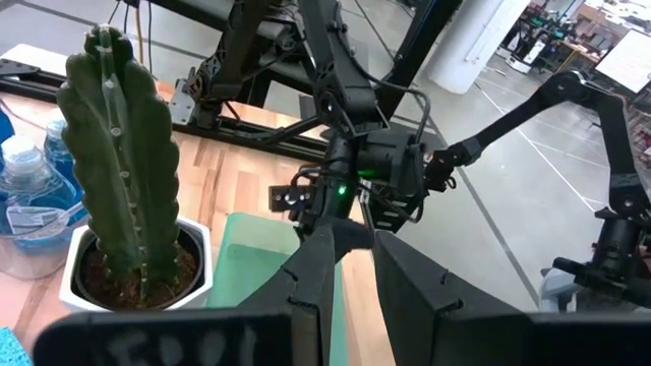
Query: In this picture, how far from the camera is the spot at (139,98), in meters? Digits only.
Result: 0.20
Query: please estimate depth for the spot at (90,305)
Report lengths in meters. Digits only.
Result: 0.29
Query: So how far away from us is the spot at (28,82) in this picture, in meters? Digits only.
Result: 0.62
